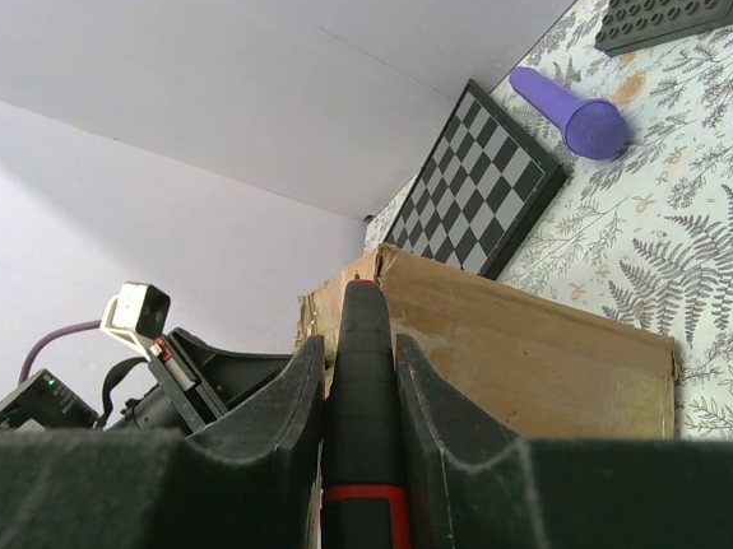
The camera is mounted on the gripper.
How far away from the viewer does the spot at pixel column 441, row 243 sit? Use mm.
About 650 millimeters from the camera.
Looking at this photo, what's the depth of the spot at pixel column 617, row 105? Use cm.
The depth is 44.8 centimeters.
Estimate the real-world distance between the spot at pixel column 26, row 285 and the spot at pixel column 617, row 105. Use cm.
That's roughly 85.9 centimeters.
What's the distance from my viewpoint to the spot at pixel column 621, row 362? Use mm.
Its depth is about 309 millimeters.
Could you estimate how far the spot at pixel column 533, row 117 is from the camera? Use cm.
Roughly 57.1 centimeters from the viewpoint.
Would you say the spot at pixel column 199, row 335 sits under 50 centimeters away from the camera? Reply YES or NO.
NO
